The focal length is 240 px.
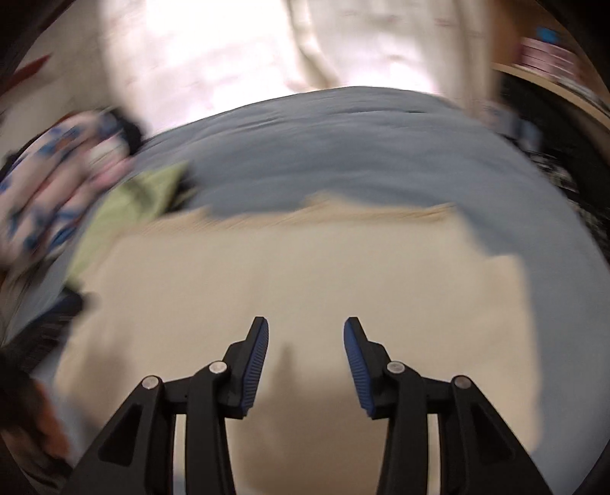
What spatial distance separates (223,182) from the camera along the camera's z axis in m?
0.395

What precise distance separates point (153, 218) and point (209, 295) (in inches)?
7.41

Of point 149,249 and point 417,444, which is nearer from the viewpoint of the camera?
point 417,444

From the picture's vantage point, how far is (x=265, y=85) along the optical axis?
2.656 feet

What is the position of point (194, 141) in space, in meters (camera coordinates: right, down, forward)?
(-0.371, -0.411, 0.643)

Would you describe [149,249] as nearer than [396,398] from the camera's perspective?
No

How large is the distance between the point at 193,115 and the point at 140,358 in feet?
3.682

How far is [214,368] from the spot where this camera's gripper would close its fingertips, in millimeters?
64

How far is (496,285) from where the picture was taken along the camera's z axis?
178mm

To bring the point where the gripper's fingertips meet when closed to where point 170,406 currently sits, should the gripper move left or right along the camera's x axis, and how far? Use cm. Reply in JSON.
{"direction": "left", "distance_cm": 4.9}

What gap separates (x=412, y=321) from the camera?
0.586ft

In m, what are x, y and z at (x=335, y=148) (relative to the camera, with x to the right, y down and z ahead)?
(0.056, -0.220, 0.405)

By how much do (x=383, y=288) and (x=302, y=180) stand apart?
225 mm

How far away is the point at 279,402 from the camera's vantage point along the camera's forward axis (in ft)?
0.509

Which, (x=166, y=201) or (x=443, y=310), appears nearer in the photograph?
(x=443, y=310)

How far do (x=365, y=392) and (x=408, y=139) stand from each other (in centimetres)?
48.2

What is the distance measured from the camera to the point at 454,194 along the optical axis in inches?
11.00

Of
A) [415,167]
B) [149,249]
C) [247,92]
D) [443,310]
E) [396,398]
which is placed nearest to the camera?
[396,398]

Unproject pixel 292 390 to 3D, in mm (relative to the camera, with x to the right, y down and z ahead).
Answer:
(-10, 96, 161)

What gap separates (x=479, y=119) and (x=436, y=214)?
3.267 ft

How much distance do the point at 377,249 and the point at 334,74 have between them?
3.119ft

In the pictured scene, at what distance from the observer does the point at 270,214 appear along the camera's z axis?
0.306 m

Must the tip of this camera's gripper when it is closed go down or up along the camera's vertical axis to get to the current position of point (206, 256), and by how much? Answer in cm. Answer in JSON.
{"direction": "up", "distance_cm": 4.6}

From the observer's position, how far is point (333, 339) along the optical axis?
184 mm

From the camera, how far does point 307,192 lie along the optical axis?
32.7cm

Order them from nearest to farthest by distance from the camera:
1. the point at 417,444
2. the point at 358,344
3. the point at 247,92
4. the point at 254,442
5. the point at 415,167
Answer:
the point at 417,444 < the point at 358,344 < the point at 254,442 < the point at 415,167 < the point at 247,92

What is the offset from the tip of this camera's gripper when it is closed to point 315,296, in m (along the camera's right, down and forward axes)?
(0.008, -0.007, 0.083)
